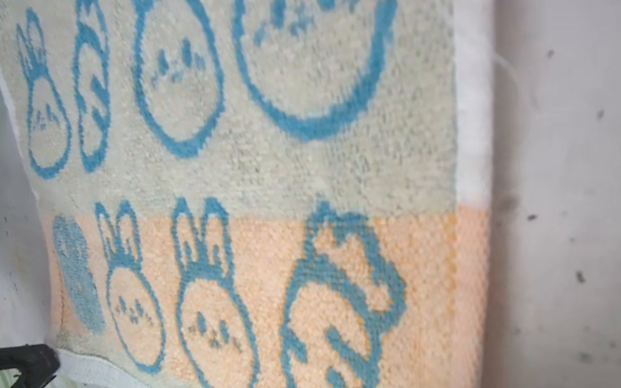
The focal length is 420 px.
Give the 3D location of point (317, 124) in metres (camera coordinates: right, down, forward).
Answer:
(0.002, -0.014, 0.101)

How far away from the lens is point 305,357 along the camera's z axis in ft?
0.371

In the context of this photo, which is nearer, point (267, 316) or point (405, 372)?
point (405, 372)

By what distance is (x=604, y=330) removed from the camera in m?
0.065

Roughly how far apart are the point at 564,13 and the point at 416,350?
6.5cm

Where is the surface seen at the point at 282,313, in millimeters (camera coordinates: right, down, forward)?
(-8, 32, 118)

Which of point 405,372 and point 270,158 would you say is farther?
point 270,158

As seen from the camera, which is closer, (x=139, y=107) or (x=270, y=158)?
(x=270, y=158)

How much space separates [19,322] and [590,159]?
425mm

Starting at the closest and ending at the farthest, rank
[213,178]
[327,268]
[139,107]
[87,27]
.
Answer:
[327,268] < [213,178] < [139,107] < [87,27]

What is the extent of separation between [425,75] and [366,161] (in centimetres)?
2.0

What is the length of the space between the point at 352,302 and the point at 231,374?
0.207 ft

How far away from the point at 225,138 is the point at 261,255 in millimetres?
32

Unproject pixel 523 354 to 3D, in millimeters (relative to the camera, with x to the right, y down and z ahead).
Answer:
(43, 30, 76)

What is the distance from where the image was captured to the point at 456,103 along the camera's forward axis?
0.258 feet

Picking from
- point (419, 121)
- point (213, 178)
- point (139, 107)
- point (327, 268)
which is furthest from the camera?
point (139, 107)

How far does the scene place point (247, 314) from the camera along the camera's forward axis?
0.424 ft

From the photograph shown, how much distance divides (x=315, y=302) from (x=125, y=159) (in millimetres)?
99

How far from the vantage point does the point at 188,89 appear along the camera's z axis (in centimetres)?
13.7

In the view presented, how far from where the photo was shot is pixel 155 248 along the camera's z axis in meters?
0.164

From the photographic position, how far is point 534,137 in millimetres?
72

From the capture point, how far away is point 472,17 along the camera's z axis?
0.076 m

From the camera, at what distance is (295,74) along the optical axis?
10.5 cm
